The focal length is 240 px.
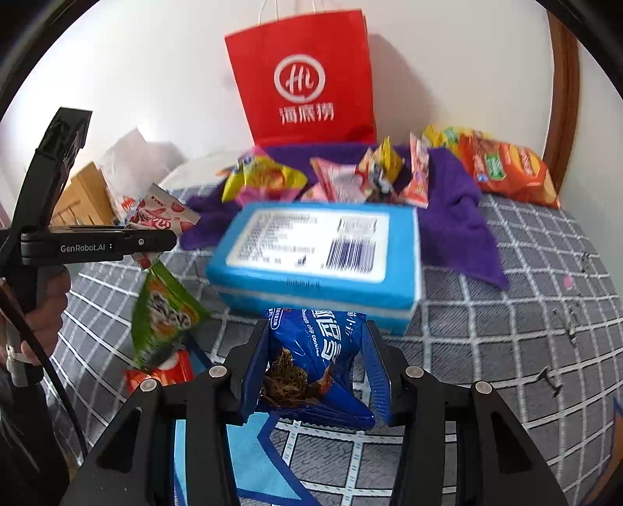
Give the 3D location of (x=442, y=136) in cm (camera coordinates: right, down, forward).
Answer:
(21.8, -22.2, 32.7)

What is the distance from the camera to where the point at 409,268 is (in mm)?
142

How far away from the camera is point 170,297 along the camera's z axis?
0.17m

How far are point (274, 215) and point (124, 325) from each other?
8.59 inches

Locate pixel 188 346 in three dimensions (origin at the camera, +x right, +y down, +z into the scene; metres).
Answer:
(-0.115, 0.074, 0.185)

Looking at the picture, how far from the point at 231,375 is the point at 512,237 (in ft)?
1.01

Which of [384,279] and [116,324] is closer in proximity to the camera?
[384,279]

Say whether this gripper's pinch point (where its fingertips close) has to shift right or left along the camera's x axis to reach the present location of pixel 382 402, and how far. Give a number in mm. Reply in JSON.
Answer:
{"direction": "right", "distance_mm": 22}

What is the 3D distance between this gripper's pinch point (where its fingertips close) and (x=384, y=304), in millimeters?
45

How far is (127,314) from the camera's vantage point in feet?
0.71

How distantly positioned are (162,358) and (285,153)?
0.35 metres

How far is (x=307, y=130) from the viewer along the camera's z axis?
1.200 ft

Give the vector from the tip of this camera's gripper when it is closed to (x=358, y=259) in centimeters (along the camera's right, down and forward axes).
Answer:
(2.6, -4.0, 2.2)

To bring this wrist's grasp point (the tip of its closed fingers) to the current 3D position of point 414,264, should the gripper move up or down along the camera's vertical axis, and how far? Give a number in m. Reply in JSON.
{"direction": "up", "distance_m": 0.037}

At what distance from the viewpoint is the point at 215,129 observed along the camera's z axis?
49.0 cm

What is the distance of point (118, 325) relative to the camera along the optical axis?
0.20 m

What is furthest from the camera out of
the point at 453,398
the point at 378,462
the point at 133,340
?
the point at 133,340

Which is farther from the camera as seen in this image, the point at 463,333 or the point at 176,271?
the point at 176,271

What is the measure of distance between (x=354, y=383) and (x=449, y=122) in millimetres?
522

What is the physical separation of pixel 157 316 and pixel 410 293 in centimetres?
18.6

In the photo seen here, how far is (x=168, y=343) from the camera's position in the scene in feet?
0.52

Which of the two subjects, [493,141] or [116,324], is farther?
[493,141]

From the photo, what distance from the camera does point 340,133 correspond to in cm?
35.9

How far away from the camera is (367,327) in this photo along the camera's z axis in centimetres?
10.6

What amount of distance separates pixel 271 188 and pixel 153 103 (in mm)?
540

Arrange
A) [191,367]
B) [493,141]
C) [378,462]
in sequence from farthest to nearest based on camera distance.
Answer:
[493,141] > [191,367] > [378,462]

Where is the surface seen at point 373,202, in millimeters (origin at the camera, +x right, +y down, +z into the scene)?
(62, -69, 250)
